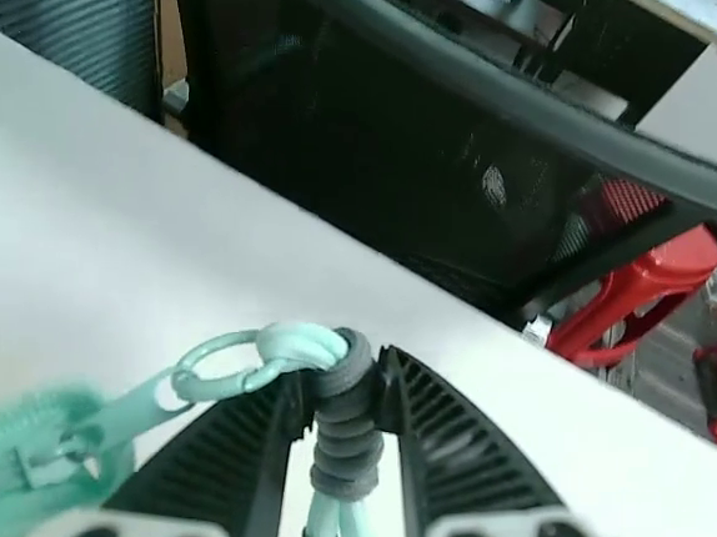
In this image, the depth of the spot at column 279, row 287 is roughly 42.3 centimetres.
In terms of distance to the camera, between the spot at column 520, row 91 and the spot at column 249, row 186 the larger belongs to the spot at column 249, row 186.
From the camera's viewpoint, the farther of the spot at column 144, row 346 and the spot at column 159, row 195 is the spot at column 159, row 195.
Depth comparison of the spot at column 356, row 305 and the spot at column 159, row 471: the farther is the spot at column 356, row 305.
